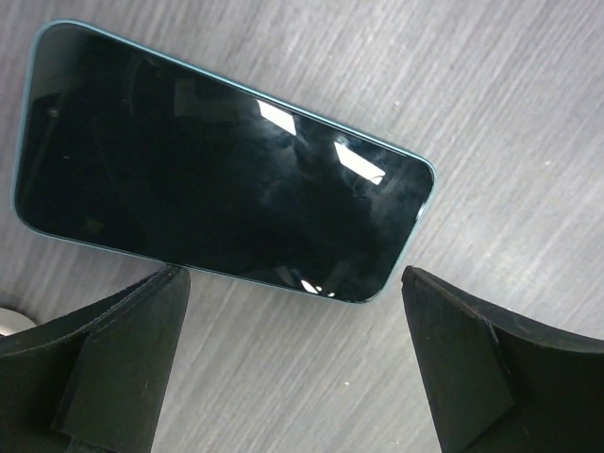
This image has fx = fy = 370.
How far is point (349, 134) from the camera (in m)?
0.14
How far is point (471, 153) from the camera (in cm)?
15.9
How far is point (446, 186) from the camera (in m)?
0.16
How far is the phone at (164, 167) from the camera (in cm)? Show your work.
Physical size ≈ 14.7 cm
Endpoints: (24, 112), (397, 259)
Size in pixels = √((397 − 24)² + (259 − 112)²) = 401 px
Depth = focal length × physical size ÷ size in pixels = 370 × 14.7 ÷ 401 = 13.6 cm
